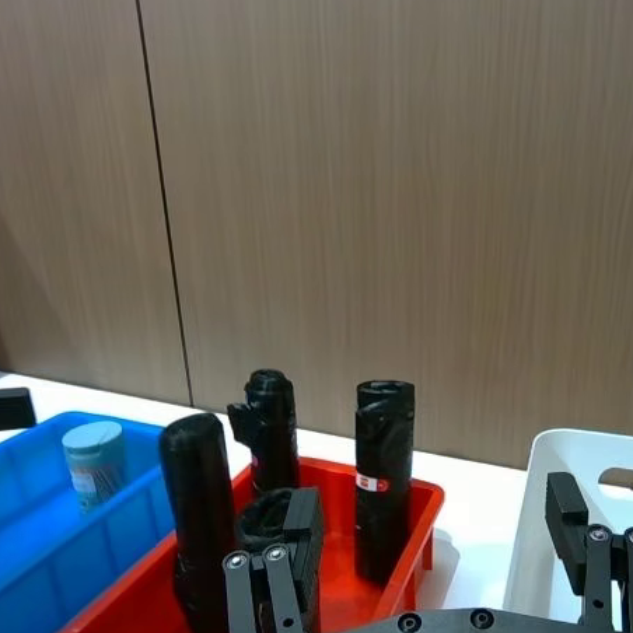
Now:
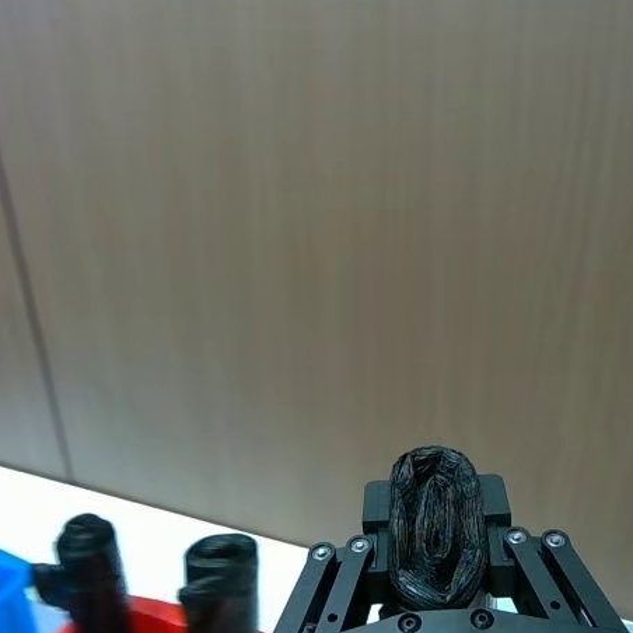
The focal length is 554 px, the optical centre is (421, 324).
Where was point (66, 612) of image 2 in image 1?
[253, 447]
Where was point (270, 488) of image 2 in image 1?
hidden
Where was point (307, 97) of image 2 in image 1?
[431, 41]
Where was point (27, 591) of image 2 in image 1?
hidden
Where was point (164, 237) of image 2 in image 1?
[298, 172]
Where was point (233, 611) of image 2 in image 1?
[400, 433]
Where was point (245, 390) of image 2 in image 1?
[363, 303]
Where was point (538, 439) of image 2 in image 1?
[626, 322]
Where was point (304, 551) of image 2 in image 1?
hidden
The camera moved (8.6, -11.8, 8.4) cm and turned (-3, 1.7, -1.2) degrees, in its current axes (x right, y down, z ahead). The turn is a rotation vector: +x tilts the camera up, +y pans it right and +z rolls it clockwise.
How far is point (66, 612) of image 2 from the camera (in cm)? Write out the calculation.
Same point in image 1: (253, 447)
Lens distortion: small
Corrected for the turn = (253, 447) rotated by (3, -1.7, 1.2) degrees = (234, 414)
Parallax in y = 414 − 612 = -198 px
Pixels from centre = 414 − 324 = 90 px
Depth = (focal length × move down − pixels from centre × move ahead) / parallax = (554 × (-11.8) − 90 × 8.4) / (-198) = (-6537.2 − 756) / (-198) = -7293.2 / (-198) = 36.8 cm
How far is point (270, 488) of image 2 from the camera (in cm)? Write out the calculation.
Same point in image 1: hidden, so can't triangulate
Depth by eye ≈ 55.8 cm
